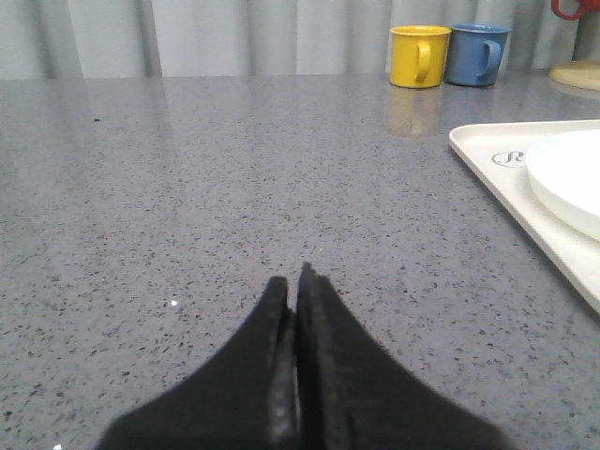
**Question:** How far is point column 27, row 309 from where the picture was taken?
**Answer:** About 22.0 centimetres

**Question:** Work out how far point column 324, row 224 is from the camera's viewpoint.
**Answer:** About 28.4 centimetres

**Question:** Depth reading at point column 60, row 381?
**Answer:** About 18.2 centimetres

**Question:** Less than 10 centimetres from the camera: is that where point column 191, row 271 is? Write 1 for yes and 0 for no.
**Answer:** 0

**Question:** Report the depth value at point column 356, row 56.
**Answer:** About 67.9 centimetres

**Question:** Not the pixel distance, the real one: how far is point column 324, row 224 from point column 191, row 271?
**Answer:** About 8.6 centimetres

